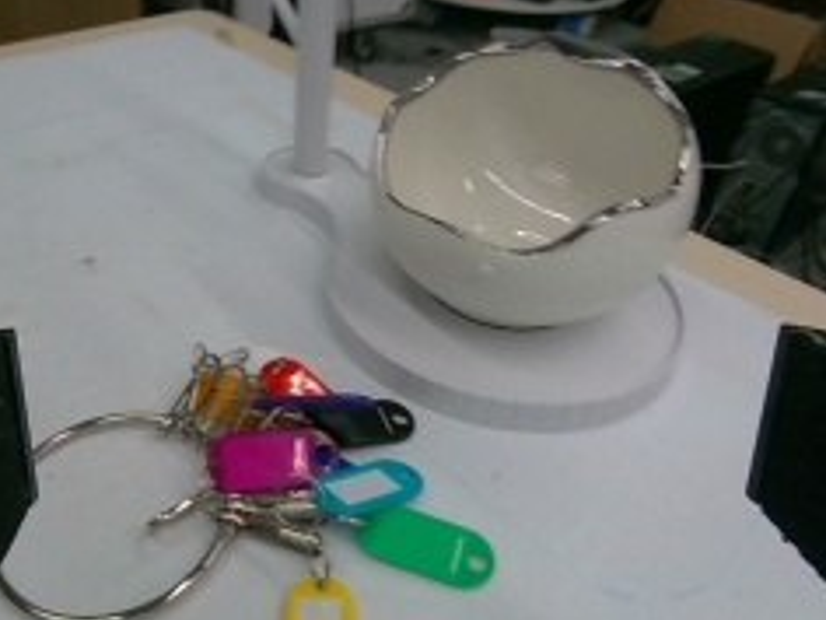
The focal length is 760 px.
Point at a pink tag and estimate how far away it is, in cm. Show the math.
Position in the image: (267, 460)
Edges: (208, 466), (337, 455)
Size in pixels = √((337 - 208)² + (466 - 455)²) = 129 px
Physical size ≈ 4.7 cm
Depth = focal length · physical size / size in pixels = 760 · 4.7 / 129 = 27.7 cm
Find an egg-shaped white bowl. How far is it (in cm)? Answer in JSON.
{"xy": [537, 148], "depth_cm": 36.1}
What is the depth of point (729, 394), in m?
0.329
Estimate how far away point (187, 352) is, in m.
0.341
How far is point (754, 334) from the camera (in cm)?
36.3
